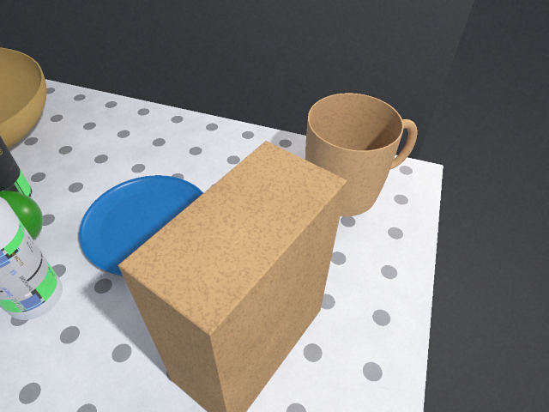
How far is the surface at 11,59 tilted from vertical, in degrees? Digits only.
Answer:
12
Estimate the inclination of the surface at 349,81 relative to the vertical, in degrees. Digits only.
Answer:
0
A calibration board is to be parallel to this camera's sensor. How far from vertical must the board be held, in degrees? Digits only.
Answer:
48
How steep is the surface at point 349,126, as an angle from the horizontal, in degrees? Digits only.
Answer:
88
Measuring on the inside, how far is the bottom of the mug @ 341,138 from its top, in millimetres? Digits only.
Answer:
102
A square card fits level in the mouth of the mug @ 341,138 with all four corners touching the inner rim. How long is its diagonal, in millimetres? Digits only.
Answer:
96
